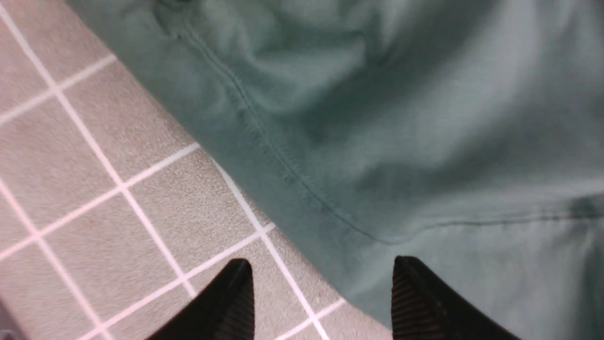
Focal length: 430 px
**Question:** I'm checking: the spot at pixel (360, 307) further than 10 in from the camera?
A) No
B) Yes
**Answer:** A

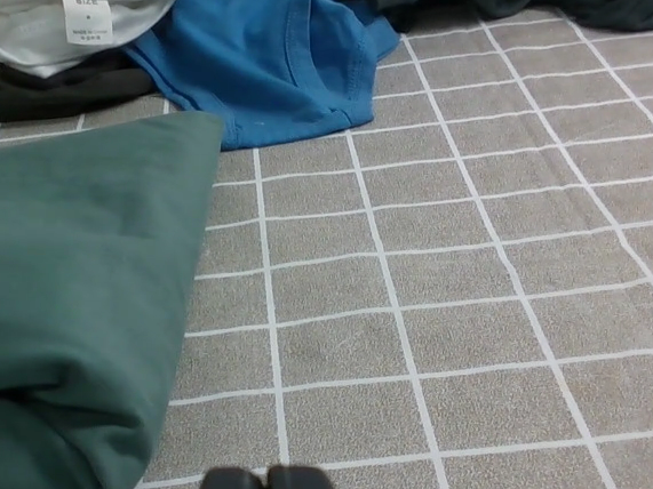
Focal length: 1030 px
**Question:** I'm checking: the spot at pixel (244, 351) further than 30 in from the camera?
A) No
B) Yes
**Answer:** A

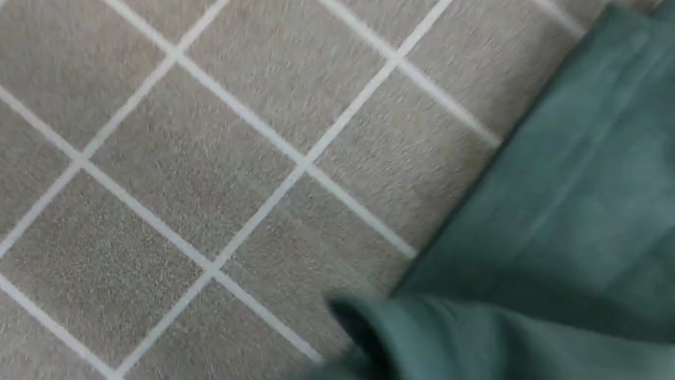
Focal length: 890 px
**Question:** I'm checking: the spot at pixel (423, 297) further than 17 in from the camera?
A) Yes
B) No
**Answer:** B

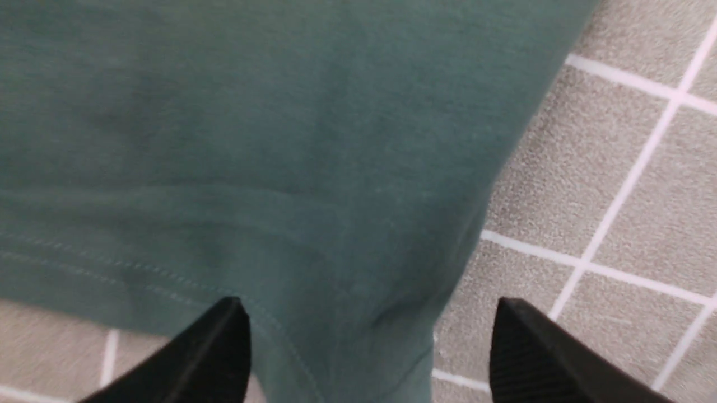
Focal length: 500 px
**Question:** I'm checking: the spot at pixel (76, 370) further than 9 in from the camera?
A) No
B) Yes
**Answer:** A

